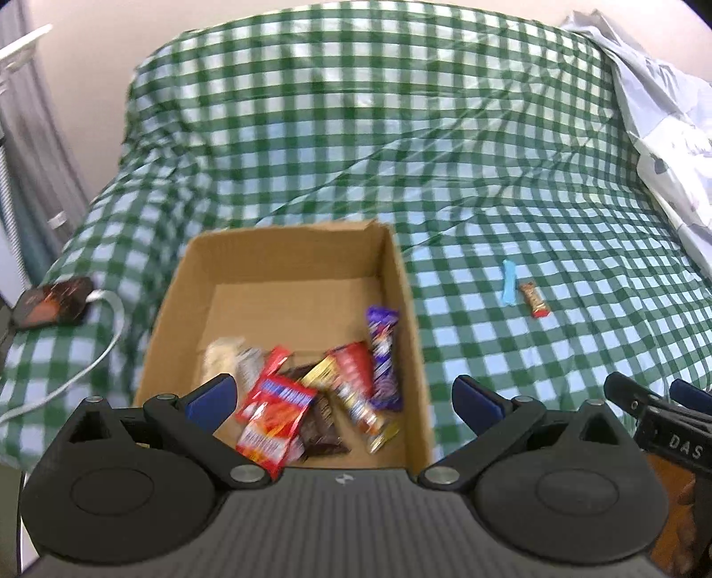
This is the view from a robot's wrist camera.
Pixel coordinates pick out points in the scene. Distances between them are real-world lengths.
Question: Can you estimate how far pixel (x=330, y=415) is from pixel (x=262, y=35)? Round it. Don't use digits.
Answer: seventy centimetres

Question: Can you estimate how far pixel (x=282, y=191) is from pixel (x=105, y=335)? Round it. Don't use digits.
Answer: forty-six centimetres

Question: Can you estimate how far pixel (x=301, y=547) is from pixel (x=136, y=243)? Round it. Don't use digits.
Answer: fifty-four centimetres

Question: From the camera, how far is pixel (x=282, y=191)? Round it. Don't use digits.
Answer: sixty-seven centimetres

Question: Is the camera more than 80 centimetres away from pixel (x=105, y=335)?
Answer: no

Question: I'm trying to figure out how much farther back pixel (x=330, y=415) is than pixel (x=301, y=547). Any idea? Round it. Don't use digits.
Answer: thirty-one centimetres

